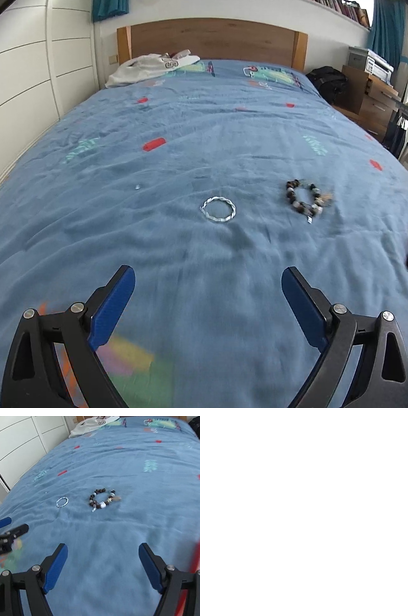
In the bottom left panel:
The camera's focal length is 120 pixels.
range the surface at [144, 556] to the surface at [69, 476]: 0.409 meters
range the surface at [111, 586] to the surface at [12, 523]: 0.397 meters
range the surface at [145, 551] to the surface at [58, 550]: 0.080 meters
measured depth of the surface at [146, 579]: 0.153 meters
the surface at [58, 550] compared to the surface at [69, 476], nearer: The surface at [58, 550]
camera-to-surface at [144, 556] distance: 0.096 meters
